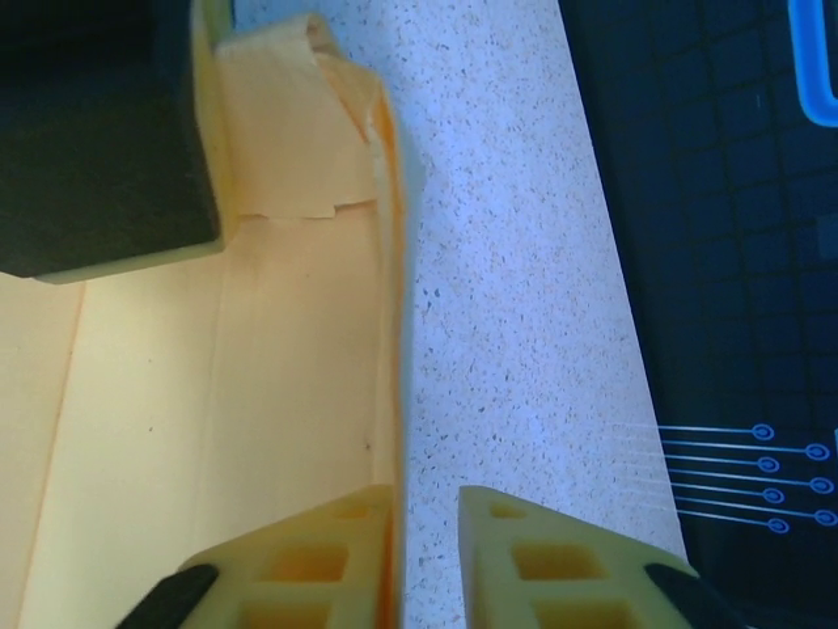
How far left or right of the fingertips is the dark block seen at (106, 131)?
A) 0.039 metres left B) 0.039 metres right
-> A
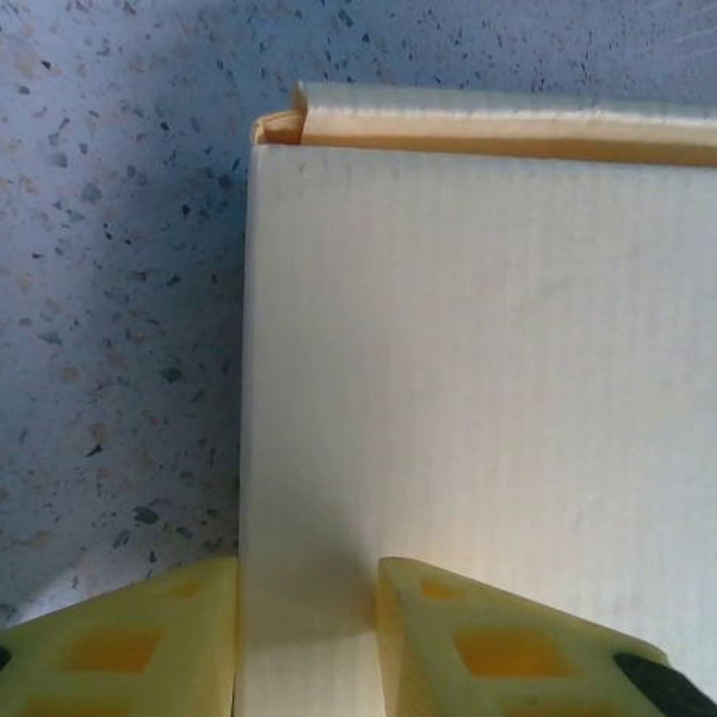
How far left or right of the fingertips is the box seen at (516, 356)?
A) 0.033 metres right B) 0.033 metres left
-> A
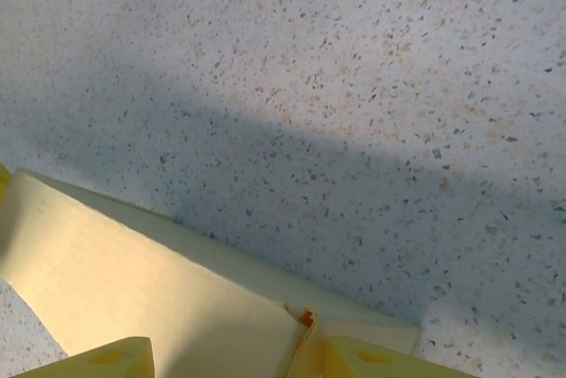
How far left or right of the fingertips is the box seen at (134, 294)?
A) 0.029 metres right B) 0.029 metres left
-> B
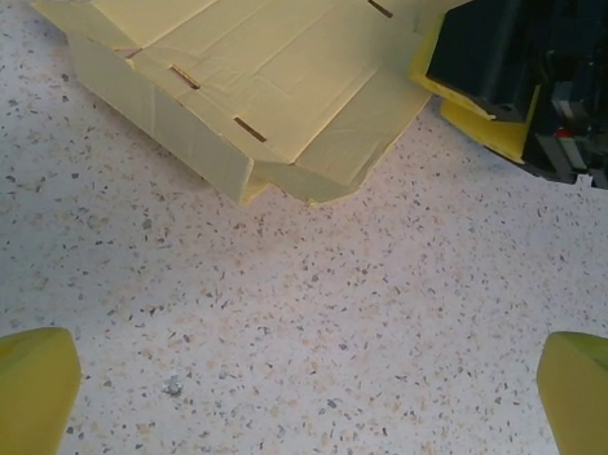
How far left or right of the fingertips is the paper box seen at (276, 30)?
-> 0.020 metres left.
